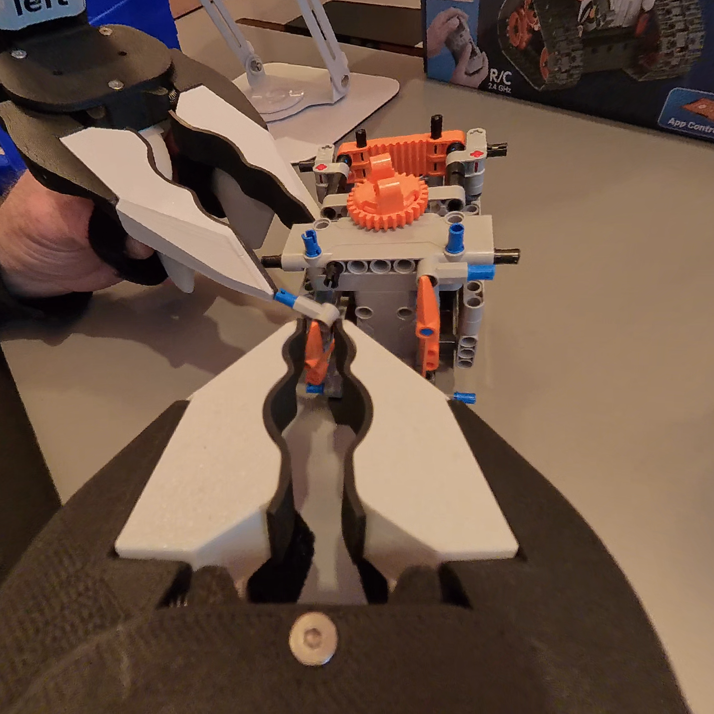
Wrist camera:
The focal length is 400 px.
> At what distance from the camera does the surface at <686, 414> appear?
196mm.
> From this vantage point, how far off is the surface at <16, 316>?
284mm.
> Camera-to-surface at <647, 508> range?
175mm.
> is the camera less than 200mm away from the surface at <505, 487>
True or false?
True.
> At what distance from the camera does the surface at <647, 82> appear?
303mm.
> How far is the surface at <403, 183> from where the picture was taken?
150mm.
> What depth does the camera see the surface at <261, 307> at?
268mm.
